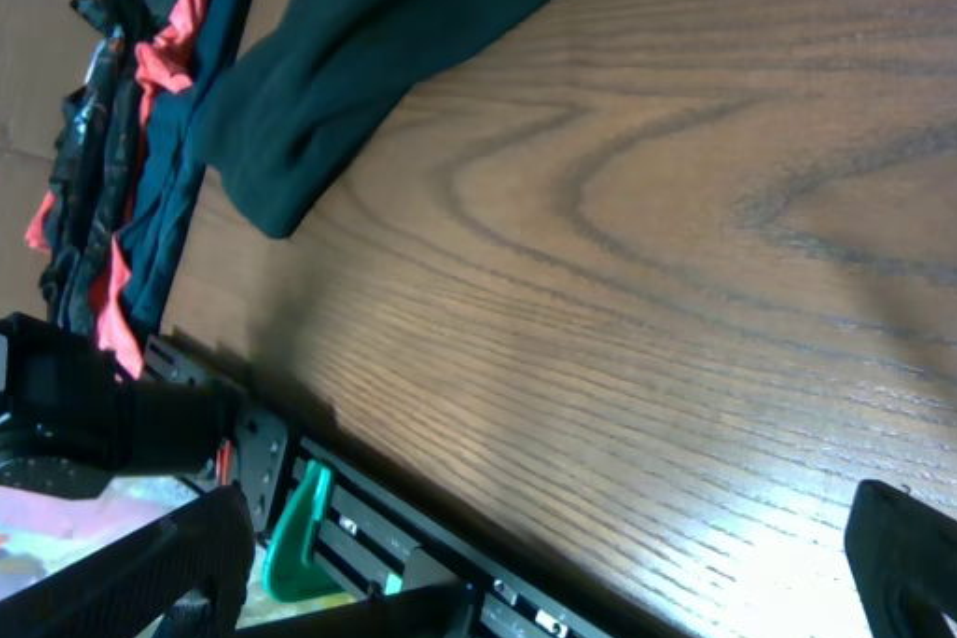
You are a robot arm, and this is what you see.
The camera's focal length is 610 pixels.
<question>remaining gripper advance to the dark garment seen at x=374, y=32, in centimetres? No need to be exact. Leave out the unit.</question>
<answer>34</answer>
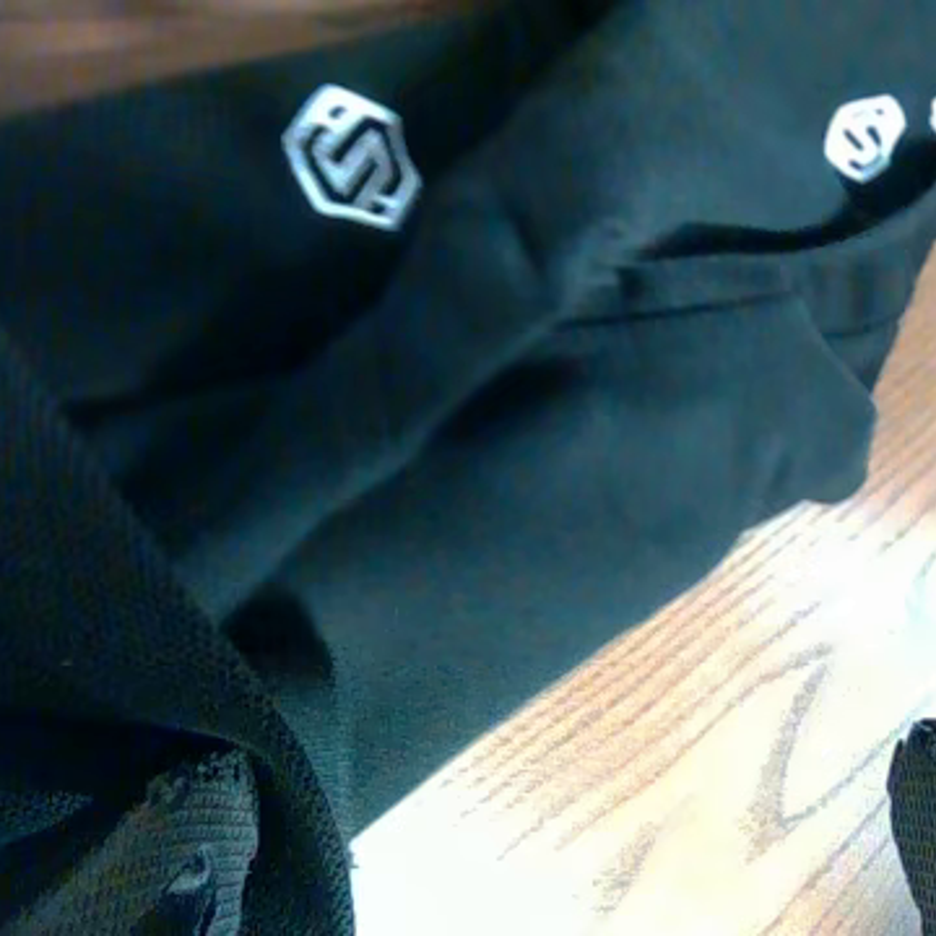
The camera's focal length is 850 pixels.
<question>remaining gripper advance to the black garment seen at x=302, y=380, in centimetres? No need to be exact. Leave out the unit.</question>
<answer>4</answer>
